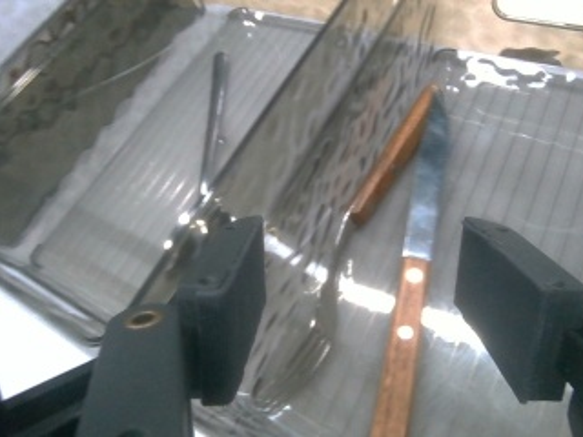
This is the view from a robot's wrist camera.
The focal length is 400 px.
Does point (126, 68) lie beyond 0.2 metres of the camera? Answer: yes
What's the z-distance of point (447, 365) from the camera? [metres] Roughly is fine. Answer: approx. 0.18 metres
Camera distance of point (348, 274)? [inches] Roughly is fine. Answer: approx. 8 inches
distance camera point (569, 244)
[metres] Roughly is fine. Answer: approx. 0.19 metres
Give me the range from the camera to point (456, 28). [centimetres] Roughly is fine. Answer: approx. 25 centimetres
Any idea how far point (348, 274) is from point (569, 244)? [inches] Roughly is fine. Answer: approx. 4 inches
